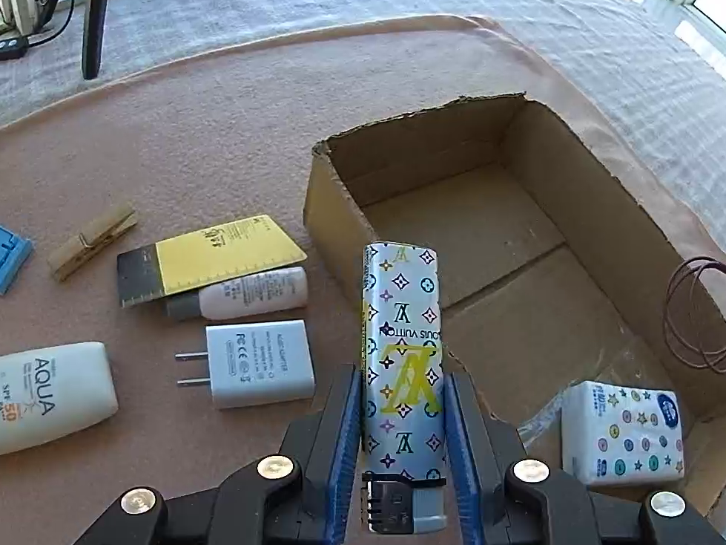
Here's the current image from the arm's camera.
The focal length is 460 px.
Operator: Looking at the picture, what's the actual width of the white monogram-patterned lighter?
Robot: 0.8 inches
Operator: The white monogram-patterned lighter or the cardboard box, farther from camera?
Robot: the cardboard box
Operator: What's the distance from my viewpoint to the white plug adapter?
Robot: 7.4 inches
